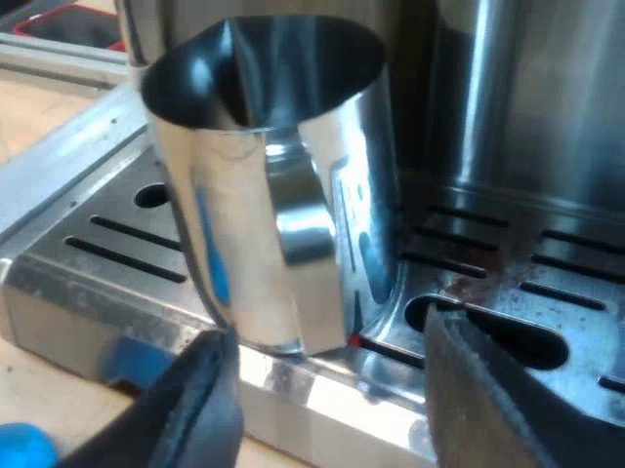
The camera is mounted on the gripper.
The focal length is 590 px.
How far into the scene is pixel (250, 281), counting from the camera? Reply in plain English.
Maybe 19.0 centimeters.
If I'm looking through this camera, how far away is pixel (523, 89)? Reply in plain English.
It's 23.4 centimeters away.
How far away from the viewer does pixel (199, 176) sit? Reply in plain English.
Roughly 16.9 centimeters from the viewpoint.
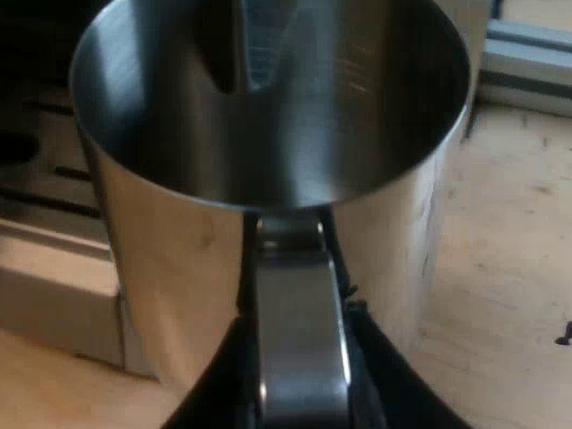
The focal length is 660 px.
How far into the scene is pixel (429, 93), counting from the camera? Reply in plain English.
Maybe 16.9 centimeters.
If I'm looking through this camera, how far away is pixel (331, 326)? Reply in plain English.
It's 9.4 centimeters away.
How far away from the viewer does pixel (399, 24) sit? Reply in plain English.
Roughly 17.2 centimeters from the viewpoint.
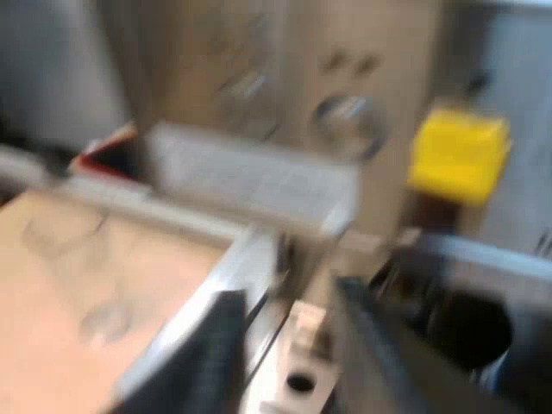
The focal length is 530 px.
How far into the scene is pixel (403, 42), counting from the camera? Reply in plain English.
Maybe 12.4 centimeters.
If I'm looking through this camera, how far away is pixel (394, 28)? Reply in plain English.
It's 12.3 centimeters away.
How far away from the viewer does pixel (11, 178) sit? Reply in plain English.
Roughly 58.0 centimeters from the viewpoint.
